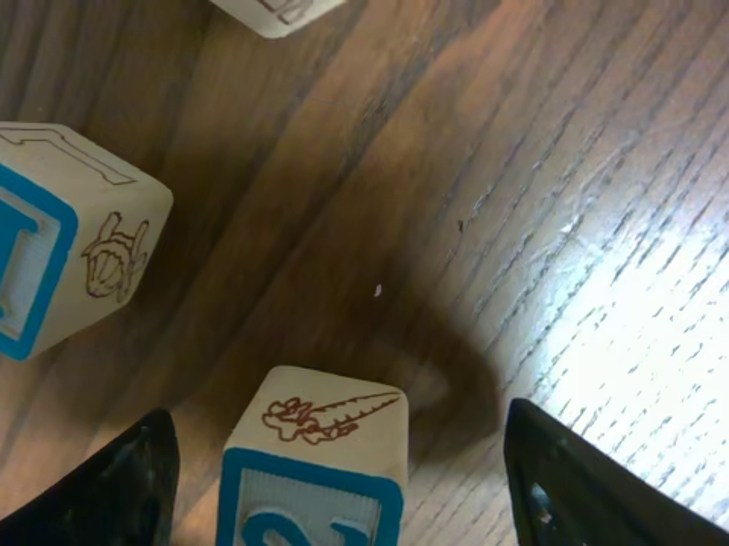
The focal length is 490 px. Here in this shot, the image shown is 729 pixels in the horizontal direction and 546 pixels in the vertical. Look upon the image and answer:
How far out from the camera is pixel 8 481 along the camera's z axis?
121 mm

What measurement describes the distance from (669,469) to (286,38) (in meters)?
0.113

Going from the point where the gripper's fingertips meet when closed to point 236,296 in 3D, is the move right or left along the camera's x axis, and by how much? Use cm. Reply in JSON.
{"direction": "left", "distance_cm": 2.1}

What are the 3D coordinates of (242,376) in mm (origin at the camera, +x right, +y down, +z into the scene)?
(-27, 23, 107)

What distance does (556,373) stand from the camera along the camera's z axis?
0.328ft

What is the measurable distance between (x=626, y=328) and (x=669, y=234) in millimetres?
19

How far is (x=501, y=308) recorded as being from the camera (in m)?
0.098

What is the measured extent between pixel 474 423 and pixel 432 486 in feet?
0.059

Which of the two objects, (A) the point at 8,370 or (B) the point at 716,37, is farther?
(A) the point at 8,370

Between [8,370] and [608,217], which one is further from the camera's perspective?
[8,370]

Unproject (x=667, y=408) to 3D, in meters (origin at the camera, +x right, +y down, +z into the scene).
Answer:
(0.059, 0.027, 0.100)

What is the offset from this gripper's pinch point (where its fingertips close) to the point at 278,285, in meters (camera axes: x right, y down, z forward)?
(-0.011, -0.032, 0.006)

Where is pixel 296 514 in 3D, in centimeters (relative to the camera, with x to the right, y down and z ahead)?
(-1.1, 3.9, 7.9)

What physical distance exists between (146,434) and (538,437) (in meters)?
0.065

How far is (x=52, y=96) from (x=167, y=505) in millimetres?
84

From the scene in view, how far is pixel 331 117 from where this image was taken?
3.63 inches

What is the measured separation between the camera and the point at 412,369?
0.103 m

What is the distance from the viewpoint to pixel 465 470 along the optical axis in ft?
0.352

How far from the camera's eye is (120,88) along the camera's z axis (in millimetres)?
94

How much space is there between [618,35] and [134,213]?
3.48 inches

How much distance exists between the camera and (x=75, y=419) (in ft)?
0.376

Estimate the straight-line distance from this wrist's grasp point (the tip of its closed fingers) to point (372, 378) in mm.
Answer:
17

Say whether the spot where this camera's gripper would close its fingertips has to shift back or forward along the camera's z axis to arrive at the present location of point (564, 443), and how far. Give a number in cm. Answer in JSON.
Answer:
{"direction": "back", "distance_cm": 1.8}

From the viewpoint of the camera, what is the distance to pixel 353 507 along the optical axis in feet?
0.253
